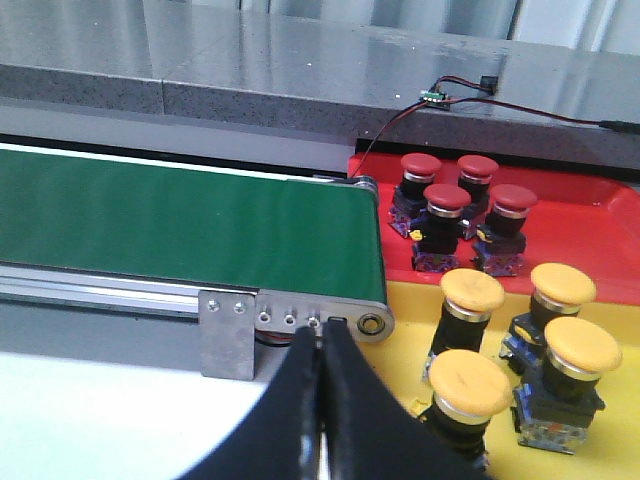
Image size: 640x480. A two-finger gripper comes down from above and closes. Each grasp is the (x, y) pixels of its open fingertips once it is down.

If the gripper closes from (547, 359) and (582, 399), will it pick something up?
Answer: No

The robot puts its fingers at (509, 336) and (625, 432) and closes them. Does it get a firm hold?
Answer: Yes

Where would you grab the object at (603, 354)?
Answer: [[513, 368], [617, 386]]

